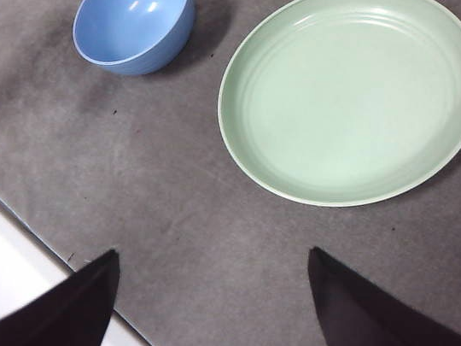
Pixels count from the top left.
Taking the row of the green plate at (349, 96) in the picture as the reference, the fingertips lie below it.
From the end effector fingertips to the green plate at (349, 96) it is 25.2 cm.
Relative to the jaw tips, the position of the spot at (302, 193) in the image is higher.
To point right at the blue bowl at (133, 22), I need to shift 9.4 cm to the left and 6.8 cm up.
